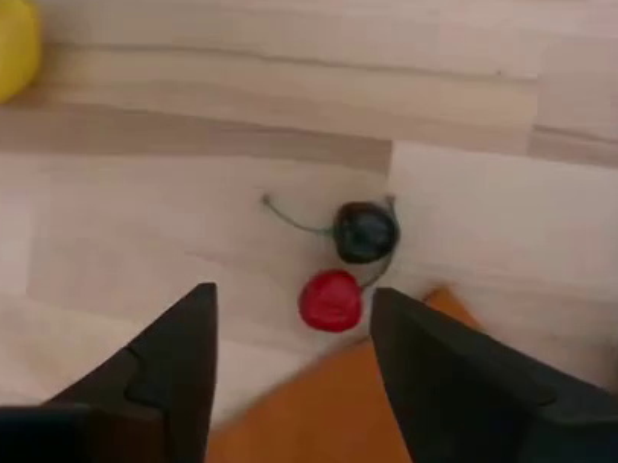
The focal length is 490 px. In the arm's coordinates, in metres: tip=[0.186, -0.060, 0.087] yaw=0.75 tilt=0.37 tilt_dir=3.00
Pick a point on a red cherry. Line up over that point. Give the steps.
Red cherry: pixel (331, 308)
Going straight down, the gripper lands at: (323, 249)
Error right in the image ≈ 0.005 m
Error up in the image ≈ -0.020 m
Image right, in the arm's axes = (cos(yaw), sin(yaw)) = (cos(0.75), sin(0.75)) = (0.732, 0.682)
Image up, in the arm's axes = (-sin(yaw), cos(yaw)) = (-0.682, 0.732)
Move = error right × image right + error up × image up = 0.005 × (0.732, 0.682) + (-0.020) × (-0.682, 0.732) = (0.017, -0.011) m
Goal = tip + move = (0.186, -0.060) + (0.017, -0.011) = (0.203, -0.071) m
Distance to move = √(0.017² + (-0.011)²) = 0.02025 m
Lined up to begin with (within 0.02 m)? 0.02025 ≥ 0.02, so no
